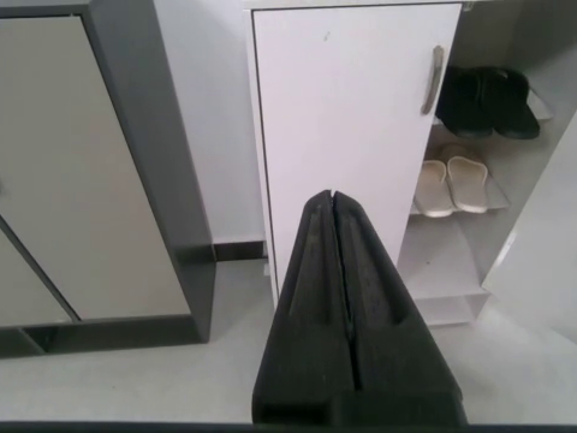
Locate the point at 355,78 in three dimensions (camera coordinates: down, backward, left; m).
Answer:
(-0.179, -0.518, -0.087)

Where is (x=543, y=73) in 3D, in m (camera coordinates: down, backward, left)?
(-0.255, -0.699, -0.457)

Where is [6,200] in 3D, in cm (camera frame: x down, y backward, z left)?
(-2.6, -64.4, 44.6)

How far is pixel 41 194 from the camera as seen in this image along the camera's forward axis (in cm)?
63.6

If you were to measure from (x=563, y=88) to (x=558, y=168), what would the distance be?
133 mm

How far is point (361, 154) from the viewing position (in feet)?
2.009

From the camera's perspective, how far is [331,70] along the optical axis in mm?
506

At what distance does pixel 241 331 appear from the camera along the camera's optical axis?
3.490 ft

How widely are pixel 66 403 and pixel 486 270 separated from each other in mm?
1049

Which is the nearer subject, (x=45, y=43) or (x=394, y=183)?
(x=45, y=43)

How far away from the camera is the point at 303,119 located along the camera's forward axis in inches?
21.92

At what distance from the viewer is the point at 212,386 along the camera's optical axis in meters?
0.969

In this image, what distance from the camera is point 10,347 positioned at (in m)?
1.015

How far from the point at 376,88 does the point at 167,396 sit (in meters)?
0.843

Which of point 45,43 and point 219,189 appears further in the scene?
point 219,189

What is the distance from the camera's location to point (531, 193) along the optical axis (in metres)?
0.724

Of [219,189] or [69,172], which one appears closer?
[69,172]

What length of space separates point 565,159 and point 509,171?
0.543 feet

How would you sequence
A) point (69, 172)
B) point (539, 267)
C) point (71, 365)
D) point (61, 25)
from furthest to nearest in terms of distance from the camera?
point (71, 365) > point (539, 267) > point (69, 172) > point (61, 25)

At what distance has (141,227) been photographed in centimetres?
69.5

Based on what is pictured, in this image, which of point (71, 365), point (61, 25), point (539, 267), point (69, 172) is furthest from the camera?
point (71, 365)

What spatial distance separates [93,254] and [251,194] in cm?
42.7

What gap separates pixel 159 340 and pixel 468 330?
2.637ft
